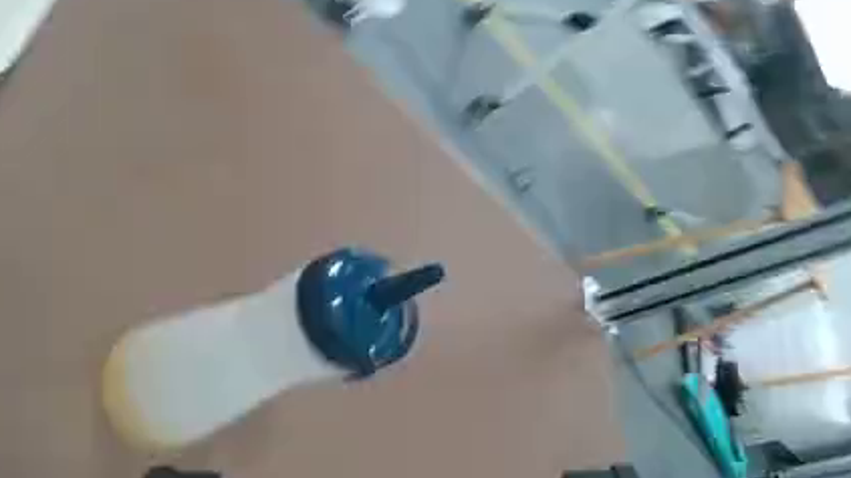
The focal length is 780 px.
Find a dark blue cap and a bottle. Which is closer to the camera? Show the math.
Dark blue cap: at (355, 309), depth ≈ 33.6 cm
Bottle: at (186, 374), depth ≈ 37.7 cm
Compare the depths: 33.6 < 37.7
Answer: dark blue cap
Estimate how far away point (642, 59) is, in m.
2.628
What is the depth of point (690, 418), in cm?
310.5
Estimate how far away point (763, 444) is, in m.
3.717
